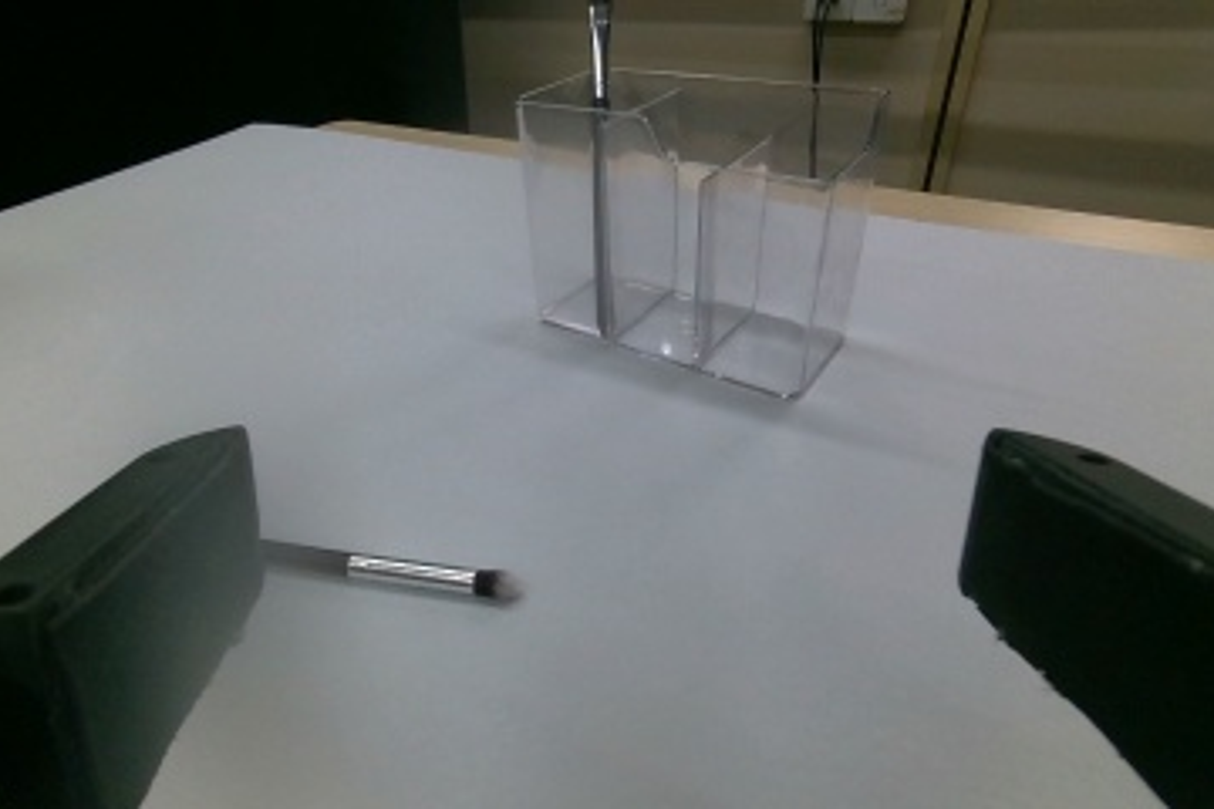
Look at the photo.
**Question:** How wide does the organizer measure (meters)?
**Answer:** 0.130

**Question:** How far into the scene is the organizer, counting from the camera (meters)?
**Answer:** 0.266

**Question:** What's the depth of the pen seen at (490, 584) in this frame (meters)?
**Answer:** 0.213

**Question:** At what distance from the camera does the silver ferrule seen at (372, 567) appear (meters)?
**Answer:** 0.224

